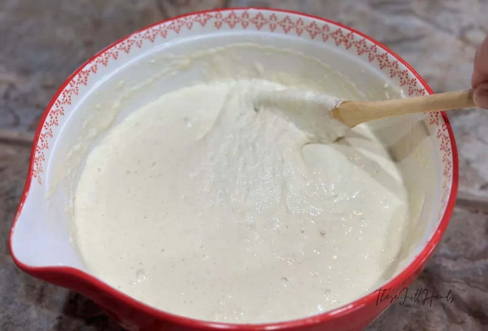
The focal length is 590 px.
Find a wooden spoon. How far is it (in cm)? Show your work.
Pixel: (400, 106)
Endpoints: (331, 115), (472, 97)
Apparent size = √((472 − 331)² + (115 − 97)²) = 142 px
Real size ≈ 9.5 cm
Distance = focal length × real size / apparent size = 590 × 9.5 / 142 = 39.5 cm
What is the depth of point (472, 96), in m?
0.356
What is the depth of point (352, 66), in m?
0.452
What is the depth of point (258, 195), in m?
0.418
